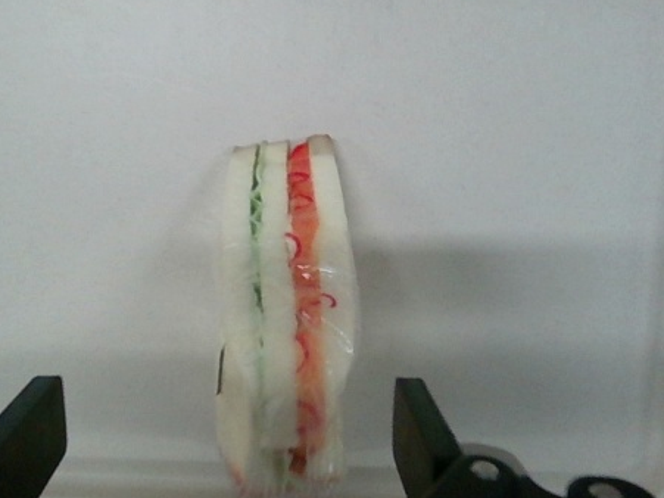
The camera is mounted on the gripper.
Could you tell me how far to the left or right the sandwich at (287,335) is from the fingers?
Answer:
right 0.6 inches
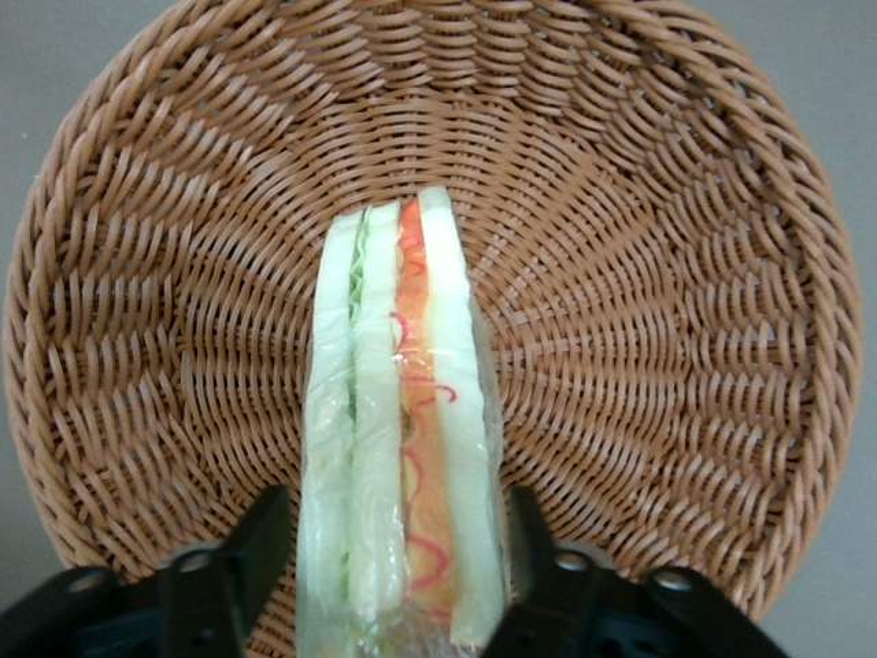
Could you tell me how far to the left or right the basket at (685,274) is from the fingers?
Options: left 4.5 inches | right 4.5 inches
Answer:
right 4.5 inches
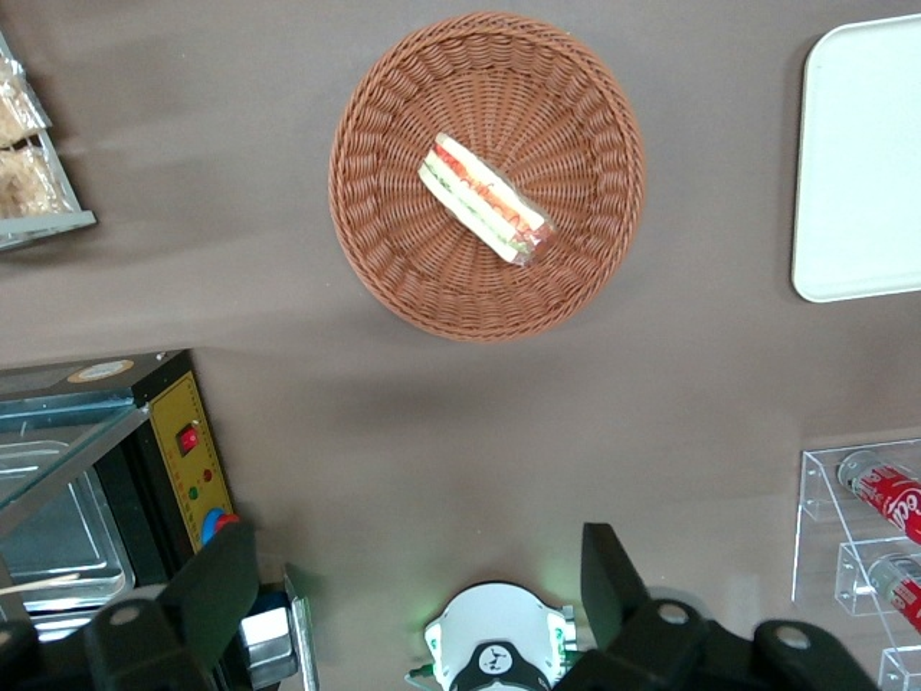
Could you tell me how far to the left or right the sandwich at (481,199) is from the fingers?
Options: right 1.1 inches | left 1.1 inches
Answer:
right 1.1 inches
